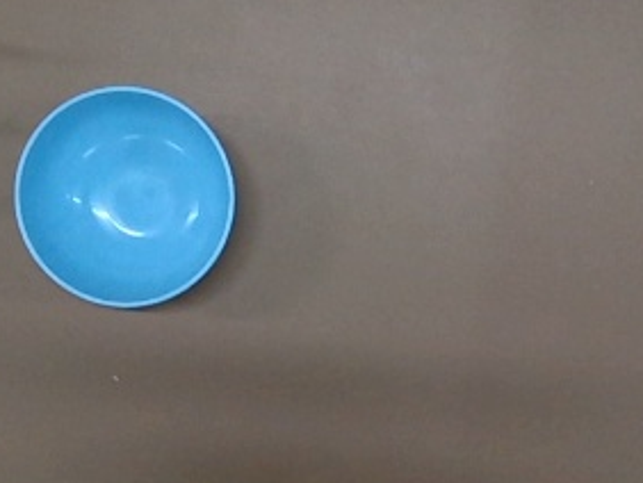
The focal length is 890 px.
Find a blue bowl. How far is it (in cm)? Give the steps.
Pixel: (124, 178)
Edges: (125, 87), (125, 306)
Span in pixels = 306 − 87 = 219 px
Physical span ≈ 13.6 cm
Distance = focal length × physical span ÷ span in pixels = 890 × 13.6 ÷ 219 = 55.3 cm
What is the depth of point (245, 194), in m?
0.590
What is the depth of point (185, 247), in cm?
57.2
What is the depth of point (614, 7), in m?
0.579
